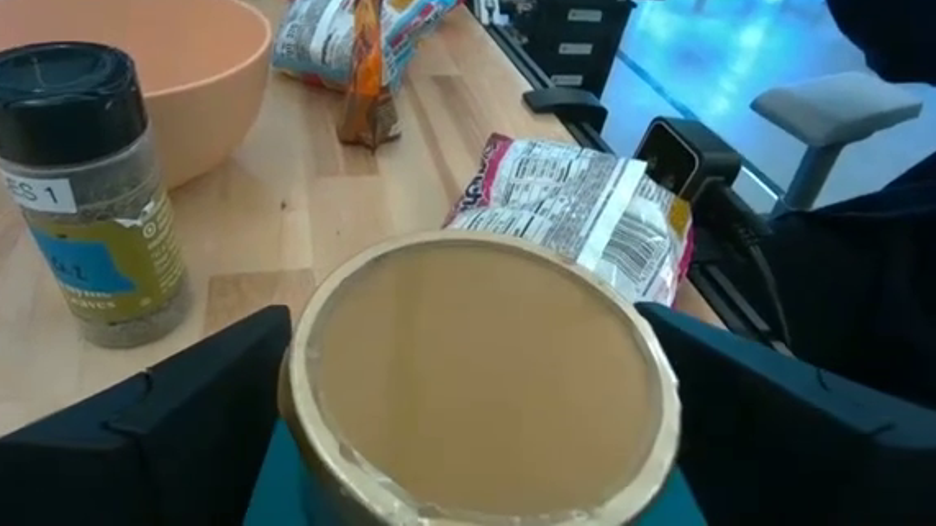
> Pulled directly away from the camera, would the jar at (51, 92) lead the way ahead of the ramen packet at (569, 197)?
A. yes
B. no
B. no
> To keep clear of the ramen packet at (569, 197), which way should the gripper head, right or left, from the camera's view?
A. right
B. left
B. left
> If a line-scan sensor read this frame column by column starting from the right edge, which would it capture first, the ramen packet at (569, 197) or the jar at (51, 92)?
A. the ramen packet
B. the jar
A. the ramen packet
> Gust hitting the jar at (51, 92) on its outward-facing side: would it move right or left in the photo?
A. left
B. right
B. right
> If the photo were rotated 90 degrees clockwise, which would be further left: the jar at (51, 92) or the ramen packet at (569, 197)?
A. the ramen packet
B. the jar
A. the ramen packet
> If an editor dragged the two together until they overlapped, respecting occlusion by depth, which of the jar at (51, 92) or the ramen packet at (569, 197) would stay fully visible?
A. the ramen packet
B. the jar
B. the jar
